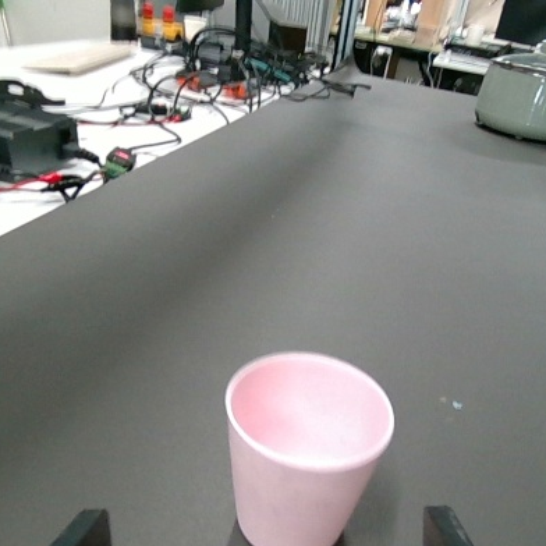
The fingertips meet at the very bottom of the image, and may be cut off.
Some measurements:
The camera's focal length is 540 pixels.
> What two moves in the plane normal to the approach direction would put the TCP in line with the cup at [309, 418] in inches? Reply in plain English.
In the wrist camera view, aligning the jaws with the cup at [309, 418] takes a move of 0.5 inches to the right and 0.4 inches up.
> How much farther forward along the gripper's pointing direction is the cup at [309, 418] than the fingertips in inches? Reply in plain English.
Ignoring sideways offset, the cup at [309, 418] is ahead of the fingertips along the tool axis by 4.8 inches.
